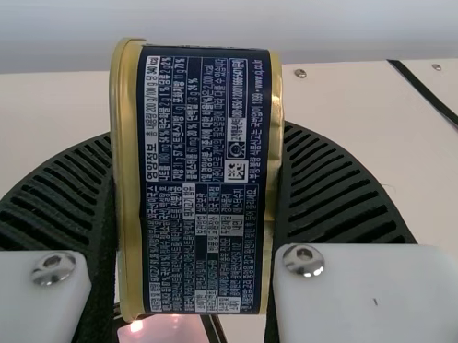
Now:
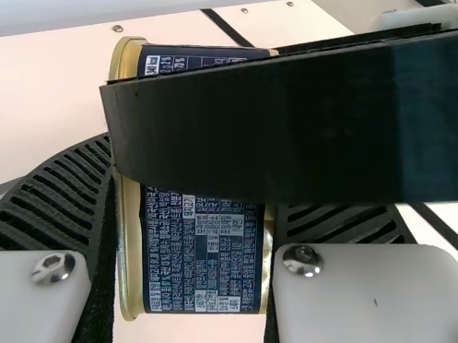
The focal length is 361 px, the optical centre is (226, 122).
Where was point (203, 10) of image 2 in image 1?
[390, 61]
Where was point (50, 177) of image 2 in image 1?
on the gripper
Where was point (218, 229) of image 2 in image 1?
moved
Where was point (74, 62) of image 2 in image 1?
hidden
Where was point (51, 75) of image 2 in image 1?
hidden
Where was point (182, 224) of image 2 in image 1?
moved
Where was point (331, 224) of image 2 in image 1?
on the gripper
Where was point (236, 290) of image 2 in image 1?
moved
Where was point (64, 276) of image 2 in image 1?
on the gripper
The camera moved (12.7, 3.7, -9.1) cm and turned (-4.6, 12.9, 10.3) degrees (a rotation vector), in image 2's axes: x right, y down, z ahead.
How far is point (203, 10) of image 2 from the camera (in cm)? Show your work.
Match in image 1: (390, 61)
Lens distortion: small
Without the rotation = (390, 61) rotated by (4.6, -12.9, -10.3) degrees = (287, 16)
Shift in x = 287 - 203 = 84 px
Pixels from centre = 287 - 226 = 61 px
Depth = (focal length * move right - pixels from centre * move ahead) / shift = (361 * 12.7 - 61 * (-9.1)) / 84 = (4584.7 - (-555.1)) / 84 = 5139.8 / 84 = 61.2 cm
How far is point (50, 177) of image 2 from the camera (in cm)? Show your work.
Match in image 1: it moves with the camera, so can't triangulate
Estimated depth: about 9.7 cm
